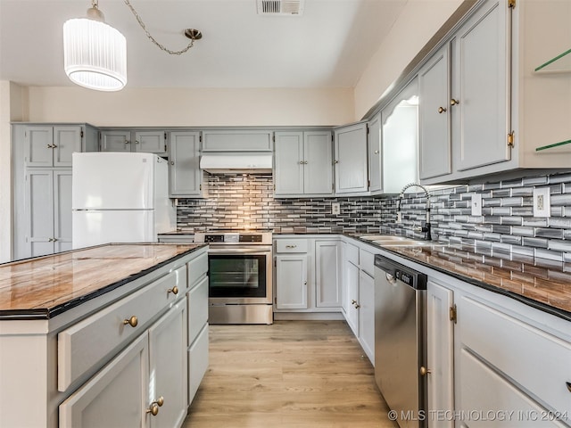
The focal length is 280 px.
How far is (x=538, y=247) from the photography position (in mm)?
1292

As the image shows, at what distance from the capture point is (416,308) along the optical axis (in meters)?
1.26

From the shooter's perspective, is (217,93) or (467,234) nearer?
(467,234)

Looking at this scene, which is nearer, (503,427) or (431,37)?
(503,427)

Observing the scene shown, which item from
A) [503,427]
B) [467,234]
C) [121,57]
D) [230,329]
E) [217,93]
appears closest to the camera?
[503,427]

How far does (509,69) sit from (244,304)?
2.70m

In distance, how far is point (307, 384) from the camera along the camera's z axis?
1.90 metres

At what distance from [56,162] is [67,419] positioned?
131 inches

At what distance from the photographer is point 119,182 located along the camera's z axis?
2773mm

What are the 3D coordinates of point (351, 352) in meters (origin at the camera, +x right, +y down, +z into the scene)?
(0.54, 1.15, 2.33)

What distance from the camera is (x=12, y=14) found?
83.0 inches

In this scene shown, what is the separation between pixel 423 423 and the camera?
1236 millimetres

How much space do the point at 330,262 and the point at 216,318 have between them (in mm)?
1331

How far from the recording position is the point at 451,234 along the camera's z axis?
1.97m

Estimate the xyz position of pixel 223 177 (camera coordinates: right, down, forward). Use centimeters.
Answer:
(-79, -46, 357)

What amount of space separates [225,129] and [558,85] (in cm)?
290

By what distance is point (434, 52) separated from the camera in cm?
165

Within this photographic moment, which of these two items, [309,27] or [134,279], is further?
[309,27]

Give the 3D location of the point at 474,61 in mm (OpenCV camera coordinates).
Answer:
(881, -710, 1314)

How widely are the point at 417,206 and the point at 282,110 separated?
1870 mm

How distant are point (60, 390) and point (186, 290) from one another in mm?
893

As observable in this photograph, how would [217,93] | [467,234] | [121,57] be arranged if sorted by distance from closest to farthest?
[121,57] < [467,234] < [217,93]

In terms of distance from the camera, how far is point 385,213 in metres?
3.28
